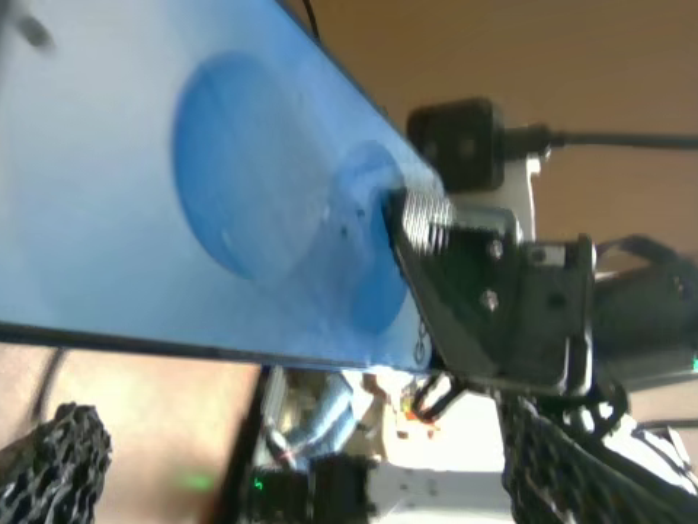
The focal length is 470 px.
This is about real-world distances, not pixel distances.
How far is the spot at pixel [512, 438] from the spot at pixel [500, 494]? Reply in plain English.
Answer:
It comes to 45.7 centimetres.
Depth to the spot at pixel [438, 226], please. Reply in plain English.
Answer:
It's 17.0 centimetres away.
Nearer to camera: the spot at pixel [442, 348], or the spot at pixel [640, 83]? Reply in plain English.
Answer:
The spot at pixel [442, 348], I think.
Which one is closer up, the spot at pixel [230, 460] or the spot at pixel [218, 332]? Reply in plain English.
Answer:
Closer: the spot at pixel [218, 332]
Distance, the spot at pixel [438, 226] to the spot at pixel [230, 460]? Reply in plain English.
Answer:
I'd say 48.5 centimetres.
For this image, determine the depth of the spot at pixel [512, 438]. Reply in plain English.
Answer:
The camera is 9.8 centimetres from the spot at pixel [512, 438].
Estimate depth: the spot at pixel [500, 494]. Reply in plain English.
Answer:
I'd say 49.1 centimetres.
